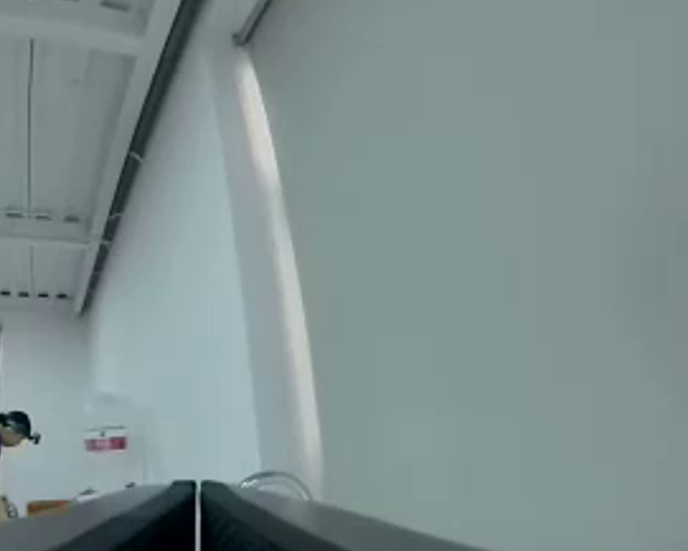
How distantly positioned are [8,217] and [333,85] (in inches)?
110.17

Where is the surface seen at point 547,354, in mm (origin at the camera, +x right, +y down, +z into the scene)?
(299, 108, 569)

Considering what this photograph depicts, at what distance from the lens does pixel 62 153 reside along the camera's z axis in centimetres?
191.2

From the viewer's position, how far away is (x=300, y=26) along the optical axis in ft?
3.624

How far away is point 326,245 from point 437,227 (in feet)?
1.012

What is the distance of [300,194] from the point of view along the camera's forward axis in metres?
1.052

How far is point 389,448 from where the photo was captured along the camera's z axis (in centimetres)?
74.7

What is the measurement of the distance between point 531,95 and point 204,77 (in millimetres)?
1086

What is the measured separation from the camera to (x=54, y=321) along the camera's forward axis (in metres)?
3.584

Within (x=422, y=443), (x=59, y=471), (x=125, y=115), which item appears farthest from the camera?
(x=59, y=471)

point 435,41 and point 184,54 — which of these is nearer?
point 435,41

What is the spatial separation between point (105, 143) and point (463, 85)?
214.9cm

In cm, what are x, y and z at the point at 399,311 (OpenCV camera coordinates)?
(10.9, 6.8, 78.0)

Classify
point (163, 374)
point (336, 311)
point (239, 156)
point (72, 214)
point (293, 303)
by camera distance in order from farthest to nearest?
point (72, 214) → point (163, 374) → point (239, 156) → point (293, 303) → point (336, 311)

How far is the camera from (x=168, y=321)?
1.359 metres

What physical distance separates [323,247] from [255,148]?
0.443 m

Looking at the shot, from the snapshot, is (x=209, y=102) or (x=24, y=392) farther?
(x=24, y=392)

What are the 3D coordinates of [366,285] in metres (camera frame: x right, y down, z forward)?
(0.049, 0.021, 0.850)

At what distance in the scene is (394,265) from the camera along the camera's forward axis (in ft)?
2.631

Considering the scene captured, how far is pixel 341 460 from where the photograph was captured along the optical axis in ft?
2.733

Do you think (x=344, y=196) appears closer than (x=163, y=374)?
Yes

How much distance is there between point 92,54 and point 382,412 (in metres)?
1.975

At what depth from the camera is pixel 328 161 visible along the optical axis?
979 millimetres
